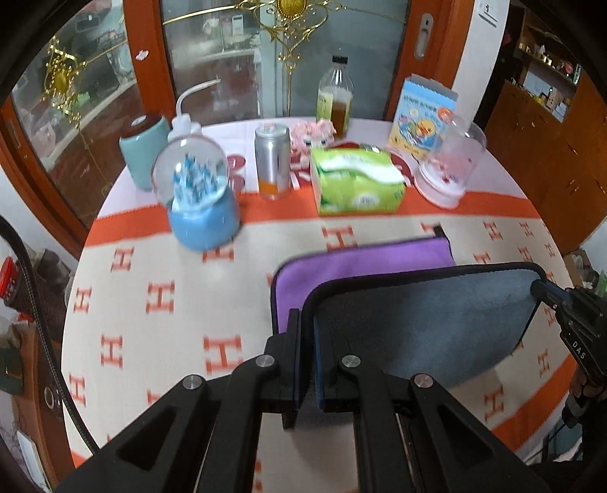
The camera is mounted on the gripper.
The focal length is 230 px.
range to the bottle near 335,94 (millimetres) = 391
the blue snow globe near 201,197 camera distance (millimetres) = 264
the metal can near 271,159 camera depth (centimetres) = 32
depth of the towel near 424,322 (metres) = 0.16
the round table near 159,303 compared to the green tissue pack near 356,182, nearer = round table
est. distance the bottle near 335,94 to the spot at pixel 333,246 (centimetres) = 32
